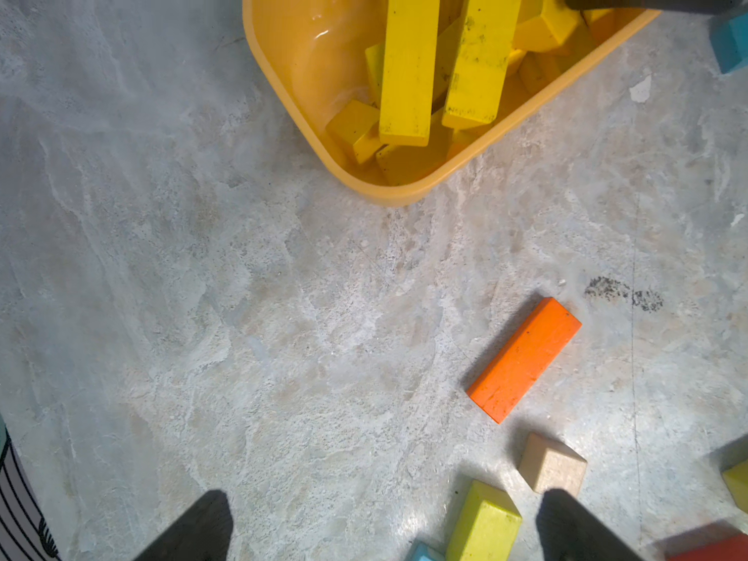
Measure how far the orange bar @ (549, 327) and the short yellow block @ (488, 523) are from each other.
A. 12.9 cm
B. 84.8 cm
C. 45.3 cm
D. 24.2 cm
A
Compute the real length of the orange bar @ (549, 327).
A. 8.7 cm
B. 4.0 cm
A
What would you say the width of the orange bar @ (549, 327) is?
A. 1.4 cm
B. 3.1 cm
B
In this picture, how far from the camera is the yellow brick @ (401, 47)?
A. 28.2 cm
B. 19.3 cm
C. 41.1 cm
B
